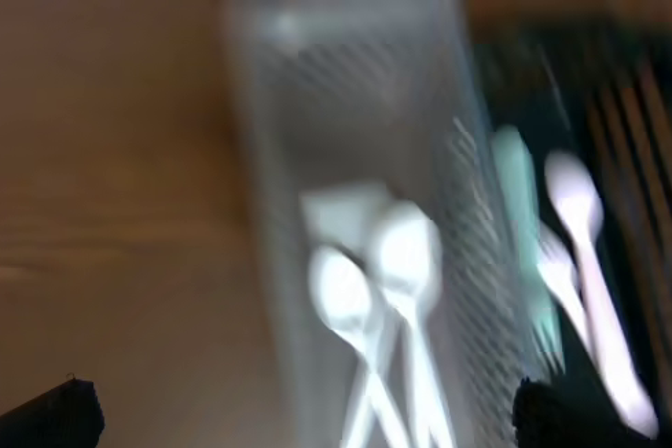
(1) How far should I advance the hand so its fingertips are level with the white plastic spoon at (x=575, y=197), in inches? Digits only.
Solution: 8.9
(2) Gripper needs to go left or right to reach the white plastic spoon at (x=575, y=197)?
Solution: right
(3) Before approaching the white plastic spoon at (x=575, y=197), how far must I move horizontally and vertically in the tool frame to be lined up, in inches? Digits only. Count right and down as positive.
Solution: 7.6, 1.3
